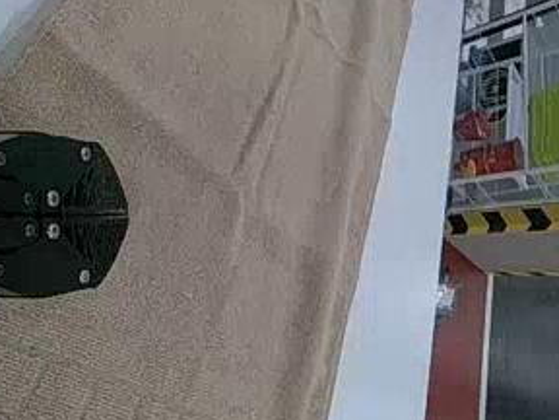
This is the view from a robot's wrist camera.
deeper of pixel (x=459, y=273) and the towel located at (x=239, y=302) = pixel (x=459, y=273)
pixel (x=249, y=18) range from camera = 33.7 centimetres
camera proximity pixel (x=464, y=376) vs pixel (x=383, y=349) = pixel (x=383, y=349)
pixel (x=396, y=24) z distance from camera = 52.7 centimetres
real distance the towel located at (x=239, y=302) to pixel (x=396, y=288) = 23.1 centimetres
Euclidean distance pixel (x=459, y=273) to pixel (x=396, y=24) = 235.7 centimetres
pixel (x=396, y=288) camera range = 47.1 centimetres
